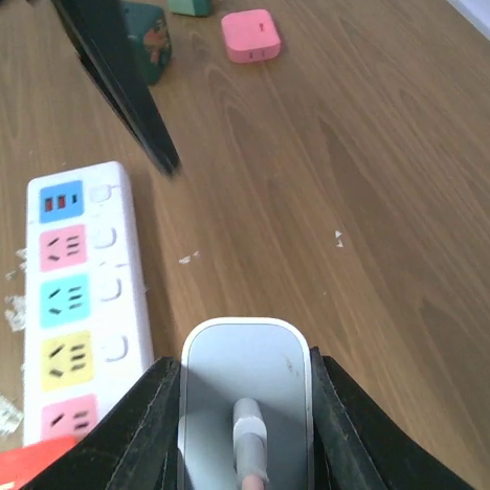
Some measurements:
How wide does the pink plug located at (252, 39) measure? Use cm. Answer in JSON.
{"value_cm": 5.5}
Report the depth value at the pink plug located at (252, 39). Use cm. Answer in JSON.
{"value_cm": 42.6}
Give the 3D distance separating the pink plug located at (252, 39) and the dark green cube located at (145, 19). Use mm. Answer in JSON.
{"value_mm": 111}
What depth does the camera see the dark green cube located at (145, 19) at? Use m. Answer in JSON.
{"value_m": 0.382}
